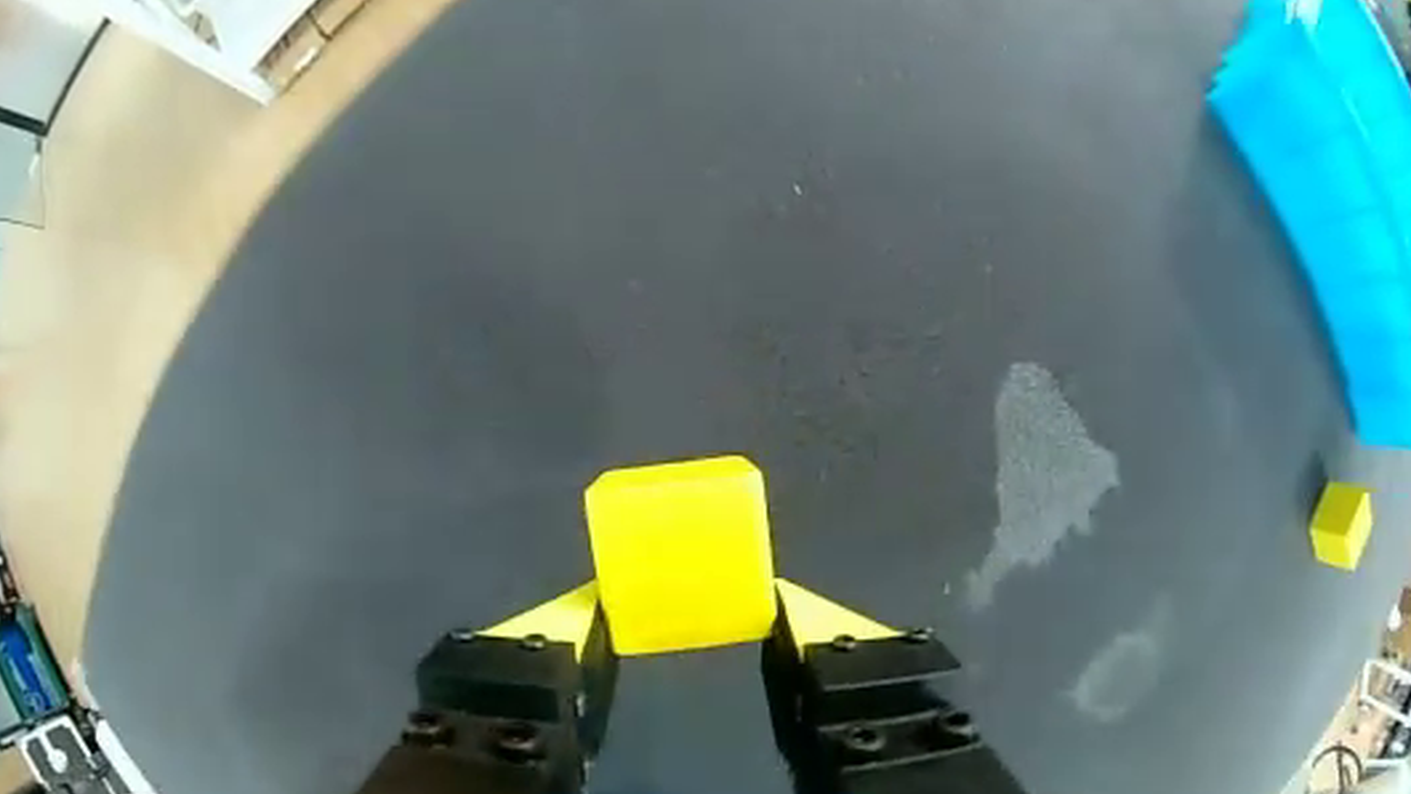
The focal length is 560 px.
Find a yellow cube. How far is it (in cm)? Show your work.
Location: (677, 531)
Endpoints: (598, 566), (767, 545)
Span in pixels = sqrt((767 - 598)**2 + (566 - 545)**2) = 170 px
True span ~ 3.1 cm
Depth = focal length * true span / span in pixels = 560 * 3.1 / 170 = 10.2 cm
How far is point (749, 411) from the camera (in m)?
0.152
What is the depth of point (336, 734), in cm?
16.1
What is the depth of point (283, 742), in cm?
16.3
